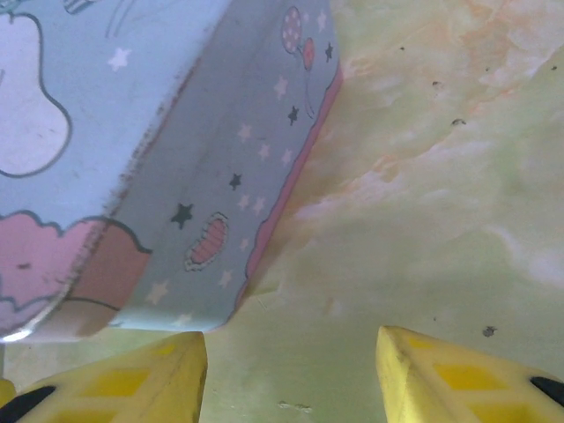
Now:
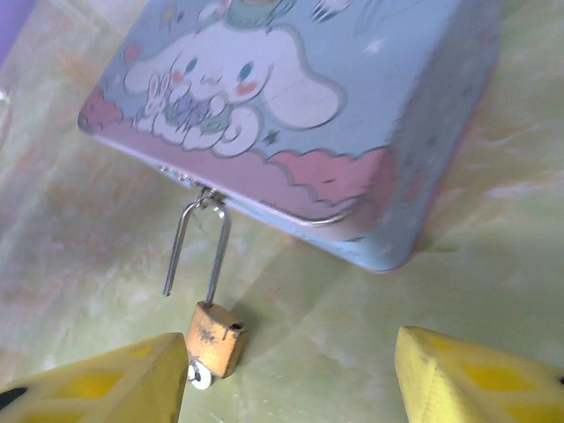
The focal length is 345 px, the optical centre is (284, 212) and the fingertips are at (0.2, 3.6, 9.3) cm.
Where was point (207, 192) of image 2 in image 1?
out of view
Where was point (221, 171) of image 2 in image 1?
out of view
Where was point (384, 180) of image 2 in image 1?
[110, 262]
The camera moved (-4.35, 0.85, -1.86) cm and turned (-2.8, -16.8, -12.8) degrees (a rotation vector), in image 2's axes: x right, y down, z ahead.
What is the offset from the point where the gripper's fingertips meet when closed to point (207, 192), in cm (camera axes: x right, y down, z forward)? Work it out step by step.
In image 1: out of view, so can't triangulate
Depth by eye: about 16.3 cm
Right of the camera = (x - centre x) * depth / focal length = (207 - 284) * 16.3 / 345 = -3.6 cm
Down from the camera = (y - centre y) * depth / focal length = (192 - 212) * 16.3 / 345 = -0.9 cm
Offset = (right, down, depth) - fingertips = (-3.6, -0.9, 16.3) - (0.2, 3.6, 9.3) = (-3.8, -4.5, 7.0) cm
Between the fingers? no
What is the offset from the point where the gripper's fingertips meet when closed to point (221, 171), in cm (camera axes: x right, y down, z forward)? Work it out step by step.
In image 1: out of view, so can't triangulate
Depth by eye: about 11.8 cm
Right of the camera = (x - centre x) * depth / focal length = (221 - 284) * 11.8 / 345 = -2.2 cm
Down from the camera = (y - centre y) * depth / focal length = (171 - 212) * 11.8 / 345 = -1.4 cm
Offset = (right, down, depth) - fingertips = (-2.2, -1.4, 11.8) - (0.2, 3.6, 9.3) = (-2.4, -5.0, 2.5) cm
Between the fingers? no
